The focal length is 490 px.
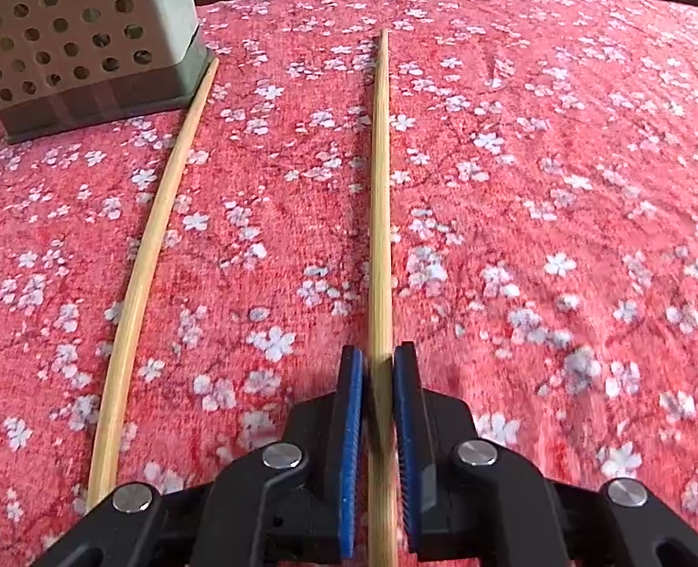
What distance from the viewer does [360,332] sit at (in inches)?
5.49

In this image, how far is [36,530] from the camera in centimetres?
10.7

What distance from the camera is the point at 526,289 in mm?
142

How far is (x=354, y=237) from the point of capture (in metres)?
0.160

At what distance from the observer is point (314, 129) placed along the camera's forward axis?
0.645 feet

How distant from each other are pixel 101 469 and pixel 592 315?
0.484ft

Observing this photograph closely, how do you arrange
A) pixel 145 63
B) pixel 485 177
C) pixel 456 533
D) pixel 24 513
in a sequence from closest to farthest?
1. pixel 456 533
2. pixel 24 513
3. pixel 485 177
4. pixel 145 63

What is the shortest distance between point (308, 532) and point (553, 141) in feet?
0.571

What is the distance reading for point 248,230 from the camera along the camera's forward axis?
16.6cm

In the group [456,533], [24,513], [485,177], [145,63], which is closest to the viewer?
[456,533]

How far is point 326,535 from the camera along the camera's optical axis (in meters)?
0.069

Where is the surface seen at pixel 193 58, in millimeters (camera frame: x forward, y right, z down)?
(216, -80, -110)

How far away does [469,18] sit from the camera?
0.251 meters

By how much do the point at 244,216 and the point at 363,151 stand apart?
5.3 cm

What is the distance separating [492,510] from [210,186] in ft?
0.507

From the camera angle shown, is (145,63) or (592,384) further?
(145,63)

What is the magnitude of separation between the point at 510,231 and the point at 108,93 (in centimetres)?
19.6

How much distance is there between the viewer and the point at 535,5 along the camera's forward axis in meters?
0.261

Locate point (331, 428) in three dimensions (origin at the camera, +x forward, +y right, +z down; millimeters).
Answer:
(91, -4, 28)

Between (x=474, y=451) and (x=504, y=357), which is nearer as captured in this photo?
(x=474, y=451)

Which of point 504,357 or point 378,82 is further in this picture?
point 378,82

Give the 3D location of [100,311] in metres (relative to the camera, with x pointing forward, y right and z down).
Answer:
(0.151, -0.085, 0.011)

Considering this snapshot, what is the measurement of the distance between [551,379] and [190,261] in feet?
0.393
